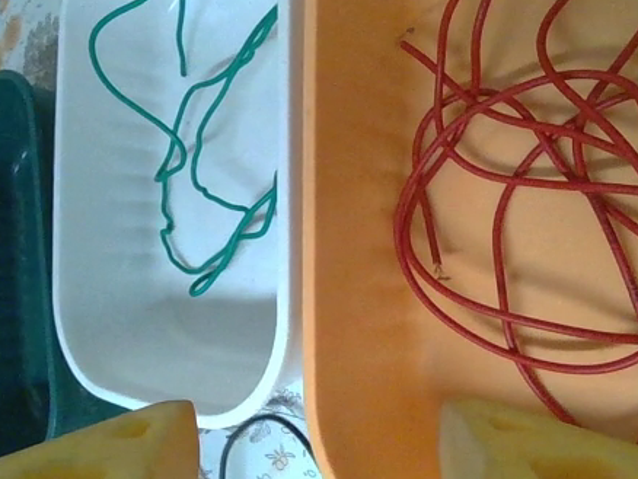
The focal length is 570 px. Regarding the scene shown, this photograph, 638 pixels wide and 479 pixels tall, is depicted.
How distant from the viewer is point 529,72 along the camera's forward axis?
0.700ft

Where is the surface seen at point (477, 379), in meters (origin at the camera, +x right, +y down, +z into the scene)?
(0.062, 0.055, 0.227)

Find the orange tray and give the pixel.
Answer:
(366, 299)

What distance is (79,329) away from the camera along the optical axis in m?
0.300

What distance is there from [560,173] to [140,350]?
0.228m

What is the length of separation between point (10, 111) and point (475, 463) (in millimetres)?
408

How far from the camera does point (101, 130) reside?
0.315 m

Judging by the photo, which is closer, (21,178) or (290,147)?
(290,147)

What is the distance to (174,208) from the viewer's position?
338mm

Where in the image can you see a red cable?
(570, 83)

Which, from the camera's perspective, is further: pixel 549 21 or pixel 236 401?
pixel 236 401

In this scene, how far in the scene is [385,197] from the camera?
22.8 centimetres

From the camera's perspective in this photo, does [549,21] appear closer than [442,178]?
Yes

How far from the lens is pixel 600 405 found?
20.0 centimetres

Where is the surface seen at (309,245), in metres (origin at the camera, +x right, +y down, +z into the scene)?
(-0.003, 0.002, 0.198)

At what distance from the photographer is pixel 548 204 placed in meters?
0.210

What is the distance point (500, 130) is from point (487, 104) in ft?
0.052

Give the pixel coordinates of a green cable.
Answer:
(172,152)

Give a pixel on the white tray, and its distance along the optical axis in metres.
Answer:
(118, 284), 0.323 metres

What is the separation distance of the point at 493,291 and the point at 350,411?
2.81 inches

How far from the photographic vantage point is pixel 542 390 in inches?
8.32
